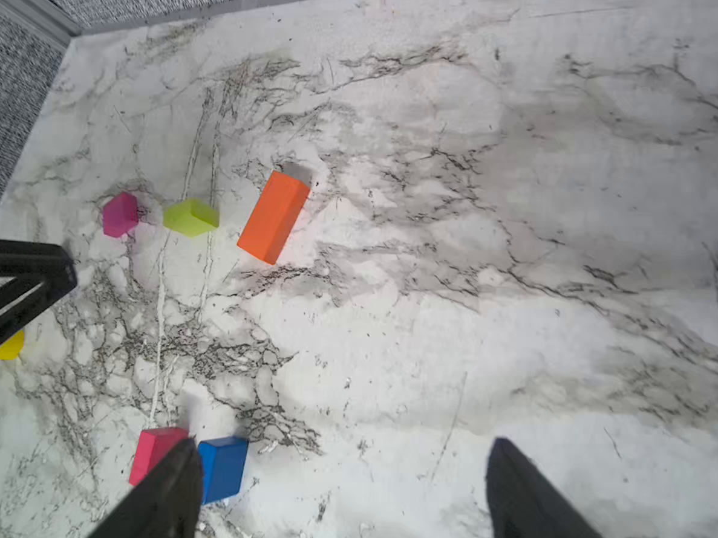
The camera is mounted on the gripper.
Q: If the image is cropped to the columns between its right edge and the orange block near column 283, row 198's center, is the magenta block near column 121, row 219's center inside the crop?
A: no
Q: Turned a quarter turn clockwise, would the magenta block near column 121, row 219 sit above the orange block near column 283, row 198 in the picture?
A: yes
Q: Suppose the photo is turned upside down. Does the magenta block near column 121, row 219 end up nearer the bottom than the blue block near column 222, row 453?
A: yes
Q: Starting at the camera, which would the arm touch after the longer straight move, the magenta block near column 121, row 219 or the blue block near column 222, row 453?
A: the magenta block
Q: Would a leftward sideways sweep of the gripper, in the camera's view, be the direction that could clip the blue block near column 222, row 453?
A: yes
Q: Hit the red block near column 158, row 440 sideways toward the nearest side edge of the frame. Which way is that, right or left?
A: left
